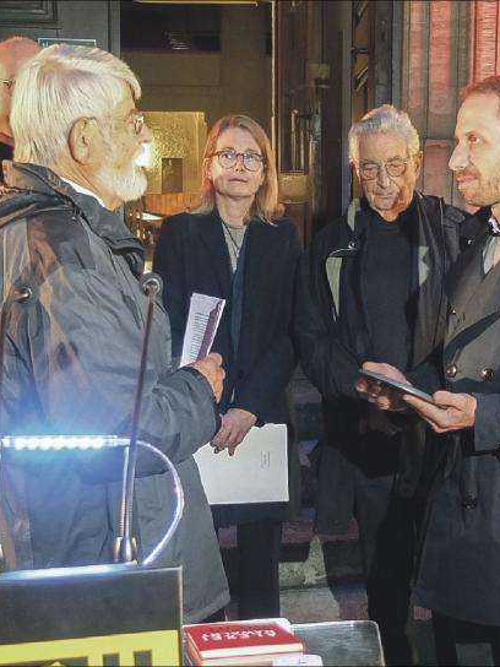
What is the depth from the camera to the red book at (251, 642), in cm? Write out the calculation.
Edge pixels: (185, 646), (300, 639)
True size parallel to the image plane ≈ 21.8 cm
Size in pixels = √((300 - 185)² + (646 - 639)²) = 115 px
Focal length ≈ 890 px
Depth = focal length × true size / size in pixels = 890 × 21.8 / 115 = 168.7 cm
